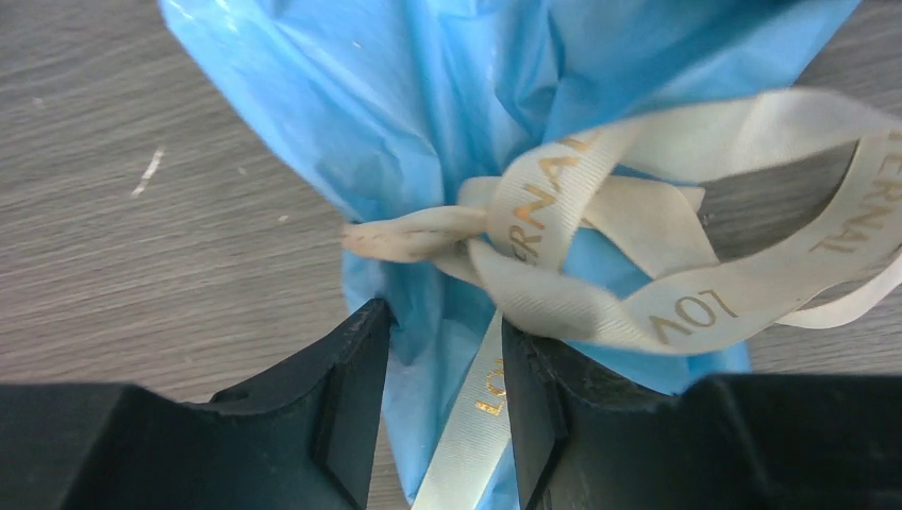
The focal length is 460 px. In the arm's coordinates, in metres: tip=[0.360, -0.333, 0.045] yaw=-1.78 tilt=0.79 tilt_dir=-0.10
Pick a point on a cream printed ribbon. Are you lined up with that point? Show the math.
Cream printed ribbon: pixel (708, 302)
Spot straight below the gripper: (448, 303)
Gap right in the image ≈ 0.080 m
Gap up in the image ≈ 0.006 m
Image right, in the arm's axes = (cos(yaw), sin(yaw)) = (cos(-1.78), sin(-1.78)) = (-0.208, -0.978)
Image up, in the arm's axes = (-sin(yaw), cos(yaw)) = (0.978, -0.208)
Move = gap right * image right + gap up * image up = 0.080 * (-0.208, -0.978) + 0.006 * (0.978, -0.208) = (-0.011, -0.079) m
New position = tip + move = (0.360, -0.333) + (-0.011, -0.079) = (0.349, -0.412) m
Distance to move = sqrt((-0.011)^2 + (-0.079)^2) = 0.080 m
Lined up (within 0.02 m)? 0.080 >= 0.02, so no
